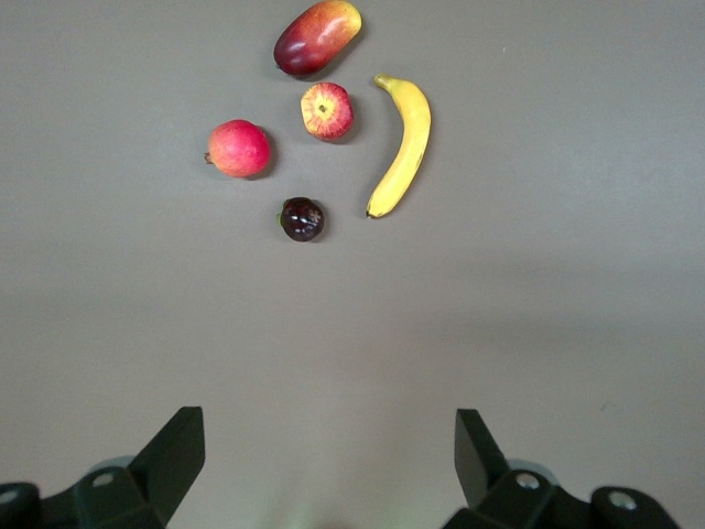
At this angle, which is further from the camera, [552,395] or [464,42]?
[552,395]

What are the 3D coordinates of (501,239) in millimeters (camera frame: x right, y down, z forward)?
(206, -42, 604)

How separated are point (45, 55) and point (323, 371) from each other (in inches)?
24.21

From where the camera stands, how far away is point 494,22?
0.561 meters

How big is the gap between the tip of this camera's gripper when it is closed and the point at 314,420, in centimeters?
53.9

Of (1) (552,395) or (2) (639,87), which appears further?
(1) (552,395)

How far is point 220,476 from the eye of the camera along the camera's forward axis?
70.0cm

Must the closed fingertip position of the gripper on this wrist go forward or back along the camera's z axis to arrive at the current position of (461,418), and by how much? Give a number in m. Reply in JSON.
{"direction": "back", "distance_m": 0.024}

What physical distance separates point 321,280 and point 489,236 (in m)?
0.251

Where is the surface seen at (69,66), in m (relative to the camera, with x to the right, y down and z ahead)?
(-0.414, -0.293, 0.613)

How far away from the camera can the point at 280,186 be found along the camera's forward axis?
617mm

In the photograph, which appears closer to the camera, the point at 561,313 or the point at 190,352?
the point at 561,313

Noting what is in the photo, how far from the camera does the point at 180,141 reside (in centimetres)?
61.8

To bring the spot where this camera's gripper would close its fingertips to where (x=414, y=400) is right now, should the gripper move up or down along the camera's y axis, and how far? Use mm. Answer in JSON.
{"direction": "down", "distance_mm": 138}

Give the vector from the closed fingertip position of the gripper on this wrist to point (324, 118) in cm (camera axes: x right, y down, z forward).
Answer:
(-3.0, -25.2, 37.3)

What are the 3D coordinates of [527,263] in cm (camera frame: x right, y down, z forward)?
(24.3, -0.8, 60.6)

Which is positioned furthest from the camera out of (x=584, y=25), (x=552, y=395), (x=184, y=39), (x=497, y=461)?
(x=552, y=395)

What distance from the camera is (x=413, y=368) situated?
64.4 centimetres

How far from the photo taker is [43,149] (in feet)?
2.082

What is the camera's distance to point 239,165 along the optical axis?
55.8 centimetres

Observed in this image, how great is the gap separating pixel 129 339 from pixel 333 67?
51.7 centimetres

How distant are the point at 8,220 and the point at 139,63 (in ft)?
1.056

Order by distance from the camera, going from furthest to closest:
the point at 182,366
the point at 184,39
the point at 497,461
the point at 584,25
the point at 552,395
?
the point at 182,366 → the point at 552,395 → the point at 184,39 → the point at 584,25 → the point at 497,461

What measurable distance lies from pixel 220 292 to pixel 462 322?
36.5 cm

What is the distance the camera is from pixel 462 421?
0.466 ft

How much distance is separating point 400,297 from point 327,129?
0.839 feet

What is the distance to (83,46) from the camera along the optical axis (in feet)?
1.991
